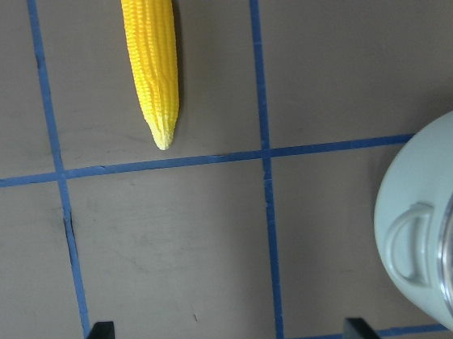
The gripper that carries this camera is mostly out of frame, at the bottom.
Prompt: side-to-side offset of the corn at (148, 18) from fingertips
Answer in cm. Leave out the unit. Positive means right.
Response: -6.0

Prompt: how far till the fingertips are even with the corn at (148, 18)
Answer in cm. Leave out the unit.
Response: 22.9

